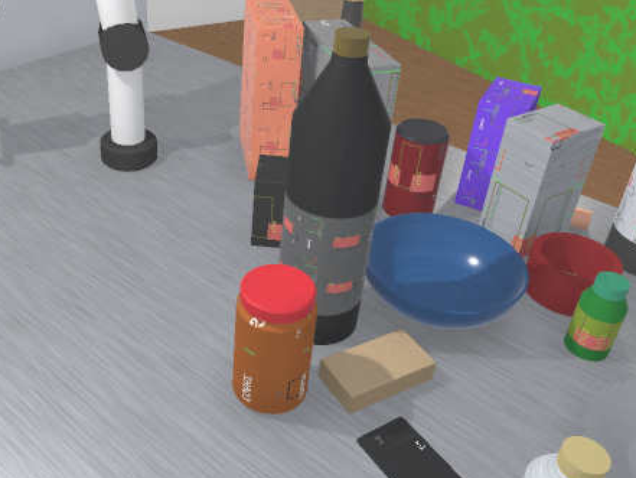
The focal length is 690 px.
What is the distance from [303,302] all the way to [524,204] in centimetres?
37.4

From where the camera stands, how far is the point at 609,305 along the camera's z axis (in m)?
0.708

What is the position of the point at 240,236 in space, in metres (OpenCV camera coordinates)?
(-0.097, -0.004, 0.855)

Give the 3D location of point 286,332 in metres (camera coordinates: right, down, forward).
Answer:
(-0.027, 0.077, 0.574)

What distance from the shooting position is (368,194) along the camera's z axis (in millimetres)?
625

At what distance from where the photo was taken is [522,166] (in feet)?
2.702

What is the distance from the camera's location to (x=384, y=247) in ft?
2.690

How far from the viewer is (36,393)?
620mm

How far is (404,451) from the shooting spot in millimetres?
622

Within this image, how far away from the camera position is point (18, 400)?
0.611m

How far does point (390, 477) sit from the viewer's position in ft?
1.963

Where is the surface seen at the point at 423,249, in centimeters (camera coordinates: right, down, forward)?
(12.2, 1.1, 84.0)

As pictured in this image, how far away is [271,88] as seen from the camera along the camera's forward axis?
0.890 m
